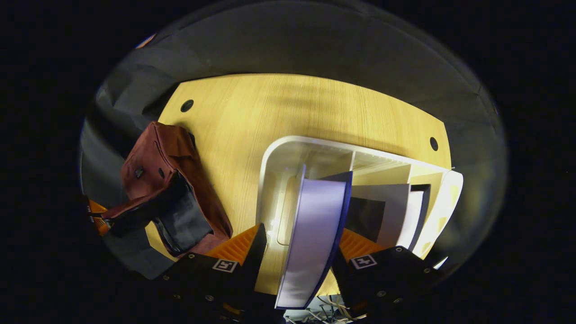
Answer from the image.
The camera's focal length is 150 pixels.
A string stretched from the point at (276, 202) to the upright blue-covered book located at (316, 225) would measure two hundred thirty-six millimetres.
A string stretched from the point at (220, 233) to the point at (339, 128) would measure three hundred ninety-nine millimetres.
The picture puts the point at (256, 173) at a depth of three hundred thirty-five millimetres.
Between the upright blue-covered book located at (316, 225) and the point at (184, 124), the one that lies farther from the camera is the point at (184, 124).
Out of the point at (308, 72) and the point at (220, 233), the one further from the camera is the point at (308, 72).
The segment joining the point at (184, 124) and the point at (164, 145) has a length of one hundred eighty-four millimetres.
The estimated depth of the point at (339, 128) from the camera is three hundred thirty-nine millimetres.
The estimated distance from the point at (256, 173) to the point at (308, 72) is three hundred forty-seven millimetres.
